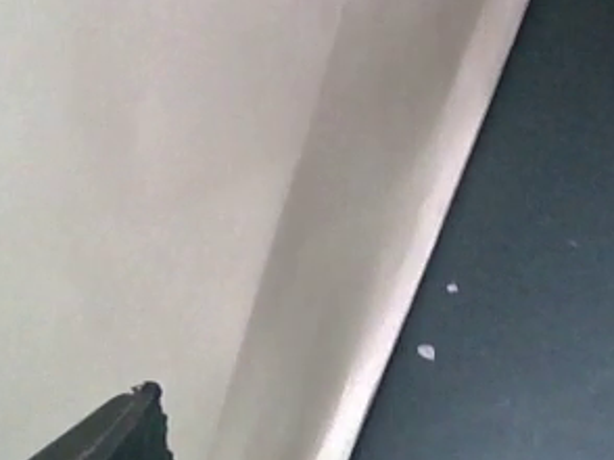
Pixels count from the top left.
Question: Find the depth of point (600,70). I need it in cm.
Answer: roughly 15.2 centimeters

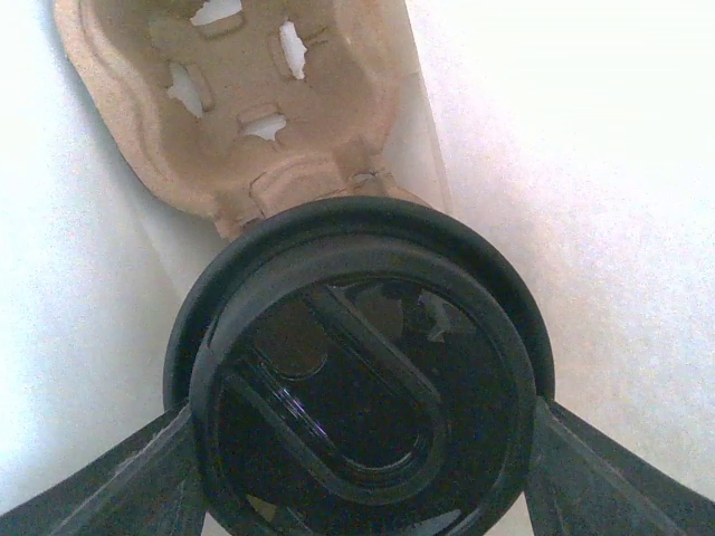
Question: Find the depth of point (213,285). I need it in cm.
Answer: roughly 9.6 centimeters

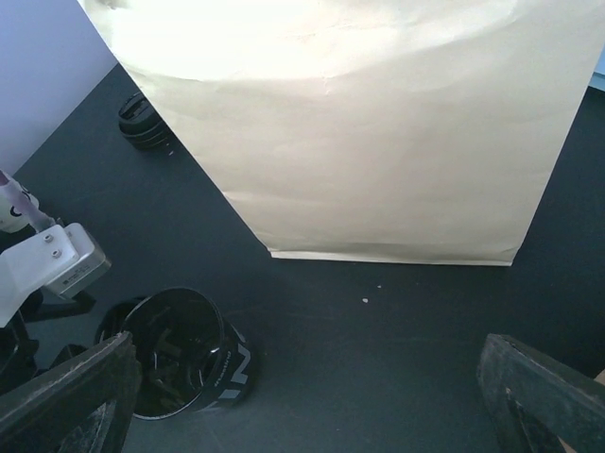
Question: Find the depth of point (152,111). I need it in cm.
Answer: roughly 48.4 centimeters

